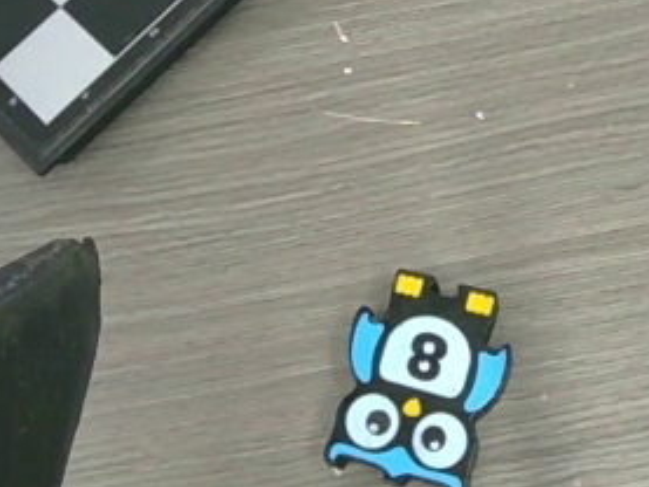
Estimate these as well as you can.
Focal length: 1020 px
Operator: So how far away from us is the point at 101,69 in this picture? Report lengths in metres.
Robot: The depth is 0.390 metres.
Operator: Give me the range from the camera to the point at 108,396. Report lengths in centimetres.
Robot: Approximately 37.6 centimetres.
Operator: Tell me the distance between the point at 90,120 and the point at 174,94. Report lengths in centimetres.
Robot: Best guess: 3.7 centimetres.
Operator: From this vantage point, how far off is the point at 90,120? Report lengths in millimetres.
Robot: I'd say 385 millimetres.
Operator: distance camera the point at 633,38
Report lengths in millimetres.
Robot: 377 millimetres, roughly.
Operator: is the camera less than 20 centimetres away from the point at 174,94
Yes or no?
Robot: No
